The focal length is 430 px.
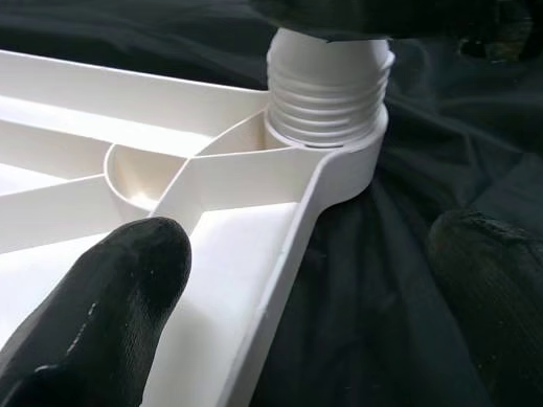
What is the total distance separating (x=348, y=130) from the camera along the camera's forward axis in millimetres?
179

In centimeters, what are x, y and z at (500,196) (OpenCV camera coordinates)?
(10.7, -0.3, 19.7)

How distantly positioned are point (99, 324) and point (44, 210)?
0.135 meters

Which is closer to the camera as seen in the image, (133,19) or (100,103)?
(100,103)

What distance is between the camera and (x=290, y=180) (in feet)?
0.601

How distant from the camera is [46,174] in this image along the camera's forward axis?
22.6 centimetres

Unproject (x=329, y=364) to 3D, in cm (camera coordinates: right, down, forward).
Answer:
(2.0, 5.6, 14.8)

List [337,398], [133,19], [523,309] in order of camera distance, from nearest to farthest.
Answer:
[523,309], [337,398], [133,19]

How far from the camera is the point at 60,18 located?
1.079 ft

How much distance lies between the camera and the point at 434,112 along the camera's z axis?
0.240 metres

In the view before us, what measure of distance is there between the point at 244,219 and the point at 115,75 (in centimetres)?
11.3

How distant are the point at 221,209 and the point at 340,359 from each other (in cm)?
8.1

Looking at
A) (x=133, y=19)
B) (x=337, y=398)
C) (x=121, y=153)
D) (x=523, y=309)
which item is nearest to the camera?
(x=523, y=309)

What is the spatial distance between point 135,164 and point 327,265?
9.8cm

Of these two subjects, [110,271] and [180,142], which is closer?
[110,271]

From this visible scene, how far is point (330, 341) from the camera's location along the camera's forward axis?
6.03 inches

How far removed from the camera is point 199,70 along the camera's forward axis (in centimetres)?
27.7

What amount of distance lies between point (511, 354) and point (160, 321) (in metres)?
0.063

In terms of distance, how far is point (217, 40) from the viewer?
30.1 centimetres

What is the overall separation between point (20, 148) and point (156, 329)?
189 millimetres

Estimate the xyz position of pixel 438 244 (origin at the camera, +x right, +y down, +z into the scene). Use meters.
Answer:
(0.038, 0.009, 0.095)

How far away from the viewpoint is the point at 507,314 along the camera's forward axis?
2.70 inches

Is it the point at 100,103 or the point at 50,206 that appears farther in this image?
the point at 100,103
